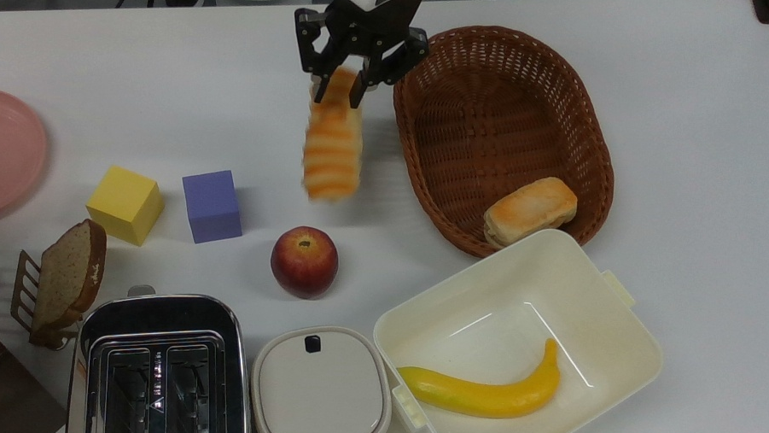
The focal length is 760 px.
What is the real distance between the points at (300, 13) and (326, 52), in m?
0.061
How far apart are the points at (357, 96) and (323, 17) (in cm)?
10.8
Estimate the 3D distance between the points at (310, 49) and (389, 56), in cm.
9.3
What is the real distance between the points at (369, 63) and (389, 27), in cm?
7.1
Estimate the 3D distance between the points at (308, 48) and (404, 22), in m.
0.100
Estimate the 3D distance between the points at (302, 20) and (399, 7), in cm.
9.8
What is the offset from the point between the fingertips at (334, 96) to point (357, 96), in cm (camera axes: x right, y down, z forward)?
2.3, 0.3, -1.4
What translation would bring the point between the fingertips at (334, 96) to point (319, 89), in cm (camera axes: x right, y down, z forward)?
-1.7, -0.1, -2.8
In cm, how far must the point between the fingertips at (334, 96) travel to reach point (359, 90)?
3.3
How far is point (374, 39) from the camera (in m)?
0.732
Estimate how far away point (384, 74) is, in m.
0.786
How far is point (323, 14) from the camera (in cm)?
72.1
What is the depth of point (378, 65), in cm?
76.1
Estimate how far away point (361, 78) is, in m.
0.796
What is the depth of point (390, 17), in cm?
68.2
